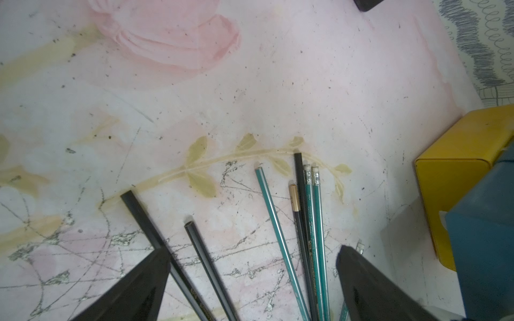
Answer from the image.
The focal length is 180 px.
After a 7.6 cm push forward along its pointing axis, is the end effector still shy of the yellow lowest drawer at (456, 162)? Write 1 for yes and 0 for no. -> 1
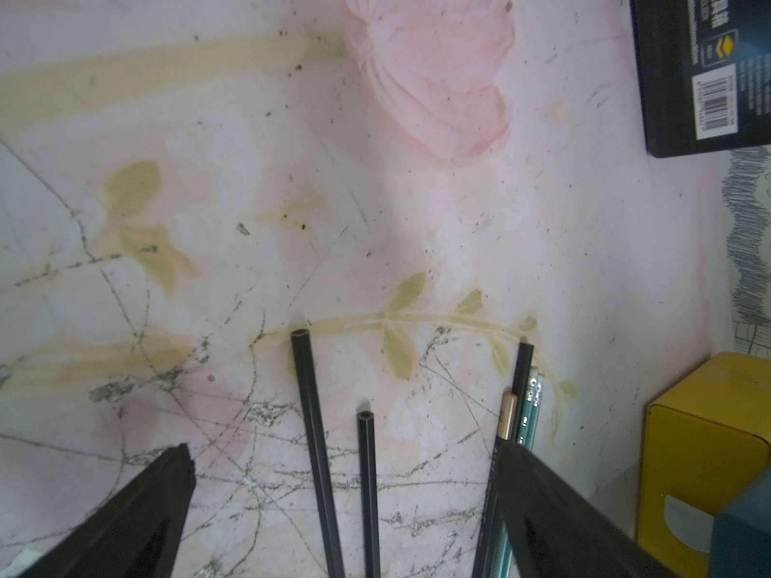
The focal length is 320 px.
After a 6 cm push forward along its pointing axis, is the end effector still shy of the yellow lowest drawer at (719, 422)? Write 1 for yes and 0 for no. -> 1
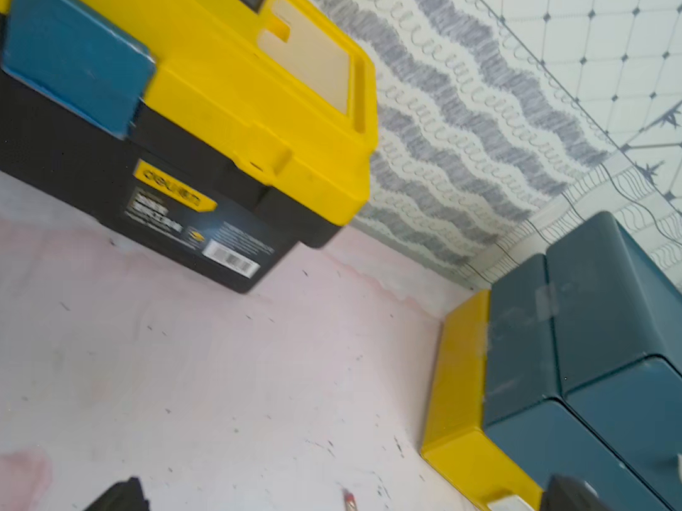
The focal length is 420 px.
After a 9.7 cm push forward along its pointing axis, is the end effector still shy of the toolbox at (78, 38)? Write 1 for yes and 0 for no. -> 1
